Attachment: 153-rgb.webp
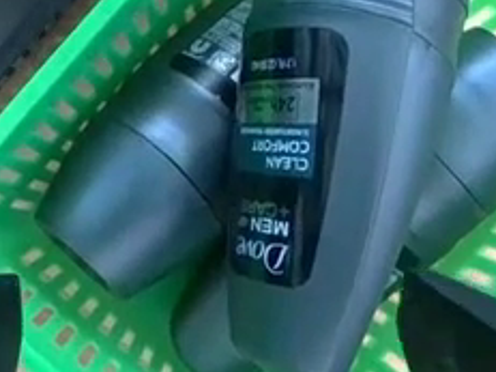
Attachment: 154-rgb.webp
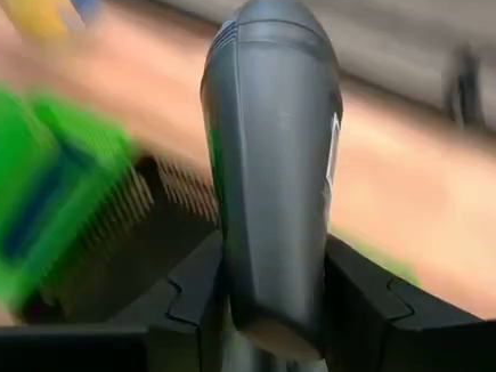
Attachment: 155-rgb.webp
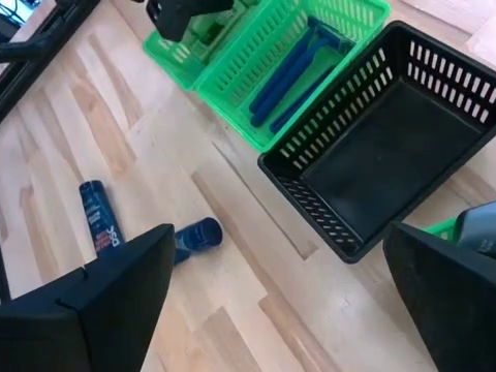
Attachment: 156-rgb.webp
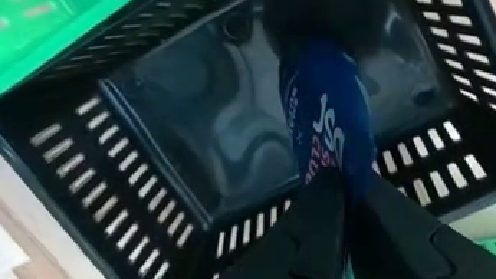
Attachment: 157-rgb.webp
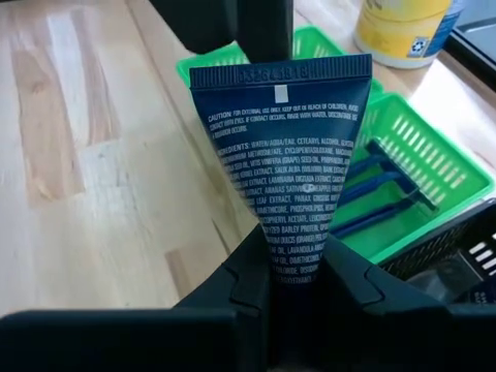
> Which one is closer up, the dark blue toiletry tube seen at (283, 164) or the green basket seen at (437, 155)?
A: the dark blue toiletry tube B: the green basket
A
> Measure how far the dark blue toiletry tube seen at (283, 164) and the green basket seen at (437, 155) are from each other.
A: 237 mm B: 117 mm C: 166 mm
A
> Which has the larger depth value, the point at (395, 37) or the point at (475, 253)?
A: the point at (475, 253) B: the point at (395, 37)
B
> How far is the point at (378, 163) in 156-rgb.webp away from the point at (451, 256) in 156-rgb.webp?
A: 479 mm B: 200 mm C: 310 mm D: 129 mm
D
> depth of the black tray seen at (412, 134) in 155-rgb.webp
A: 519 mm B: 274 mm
B
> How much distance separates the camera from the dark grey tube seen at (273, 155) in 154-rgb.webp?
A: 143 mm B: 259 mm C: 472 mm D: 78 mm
D
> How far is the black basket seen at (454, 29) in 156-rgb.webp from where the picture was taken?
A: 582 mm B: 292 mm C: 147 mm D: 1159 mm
C
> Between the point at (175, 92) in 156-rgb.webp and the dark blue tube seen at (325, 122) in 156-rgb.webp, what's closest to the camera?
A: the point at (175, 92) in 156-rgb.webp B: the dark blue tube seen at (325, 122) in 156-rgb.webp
B
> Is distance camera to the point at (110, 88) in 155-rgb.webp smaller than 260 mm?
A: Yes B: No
B
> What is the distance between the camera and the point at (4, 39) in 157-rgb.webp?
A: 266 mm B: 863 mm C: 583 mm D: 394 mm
D
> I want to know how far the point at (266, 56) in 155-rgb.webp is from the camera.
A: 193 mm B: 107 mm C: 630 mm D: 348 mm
D
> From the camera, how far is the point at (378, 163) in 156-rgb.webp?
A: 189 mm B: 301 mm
A
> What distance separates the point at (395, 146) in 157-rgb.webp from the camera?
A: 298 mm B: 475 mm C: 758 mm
A
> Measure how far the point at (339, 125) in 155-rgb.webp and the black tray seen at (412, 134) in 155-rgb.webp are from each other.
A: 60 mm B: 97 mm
A
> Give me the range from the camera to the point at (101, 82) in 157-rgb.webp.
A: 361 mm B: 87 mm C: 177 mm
A
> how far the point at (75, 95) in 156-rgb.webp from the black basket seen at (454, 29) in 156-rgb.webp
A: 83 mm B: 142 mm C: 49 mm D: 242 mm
B
